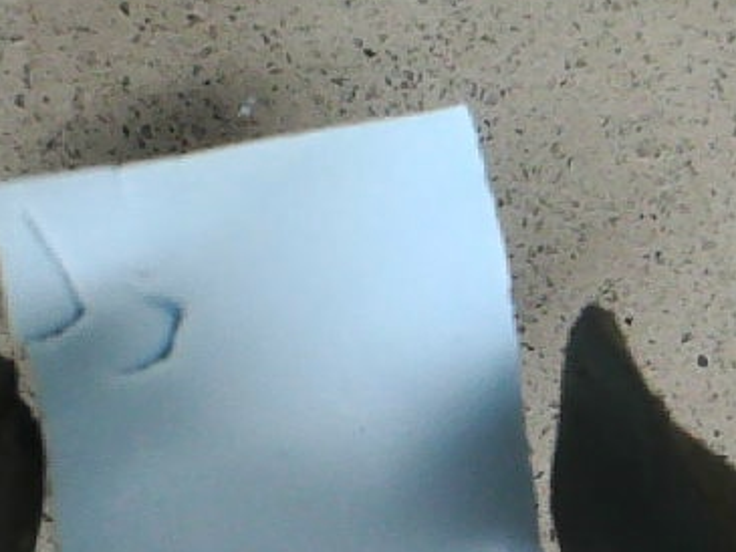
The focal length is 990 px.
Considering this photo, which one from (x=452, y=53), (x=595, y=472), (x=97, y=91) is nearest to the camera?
(x=595, y=472)

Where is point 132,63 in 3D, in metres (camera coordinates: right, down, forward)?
(-0.057, -0.051, 0.232)

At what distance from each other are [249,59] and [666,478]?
0.172m

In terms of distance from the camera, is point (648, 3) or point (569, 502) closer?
point (569, 502)

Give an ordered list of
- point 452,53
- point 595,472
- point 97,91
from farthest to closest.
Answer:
1. point 452,53
2. point 97,91
3. point 595,472

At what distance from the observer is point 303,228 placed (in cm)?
11.9

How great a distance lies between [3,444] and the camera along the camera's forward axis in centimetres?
10.1

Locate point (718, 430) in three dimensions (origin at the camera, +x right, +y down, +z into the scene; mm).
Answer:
(92, 40, 269)

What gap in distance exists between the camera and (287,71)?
0.795 feet

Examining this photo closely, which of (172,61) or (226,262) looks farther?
(172,61)

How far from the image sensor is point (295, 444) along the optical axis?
118mm

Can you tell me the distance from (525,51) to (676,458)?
0.183 metres

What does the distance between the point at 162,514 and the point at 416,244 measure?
4.4 cm

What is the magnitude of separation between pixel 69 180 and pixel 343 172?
3.3 cm

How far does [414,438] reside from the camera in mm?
122

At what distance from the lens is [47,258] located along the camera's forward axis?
0.111 meters

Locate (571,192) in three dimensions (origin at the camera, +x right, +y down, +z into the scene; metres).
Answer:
(0.053, -0.022, 0.261)

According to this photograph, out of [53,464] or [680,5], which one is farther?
[680,5]

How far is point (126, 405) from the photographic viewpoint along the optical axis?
0.371ft

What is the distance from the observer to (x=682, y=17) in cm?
27.2

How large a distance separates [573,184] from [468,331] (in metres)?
0.146

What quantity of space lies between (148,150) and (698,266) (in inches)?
5.82

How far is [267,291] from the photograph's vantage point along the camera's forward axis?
118mm
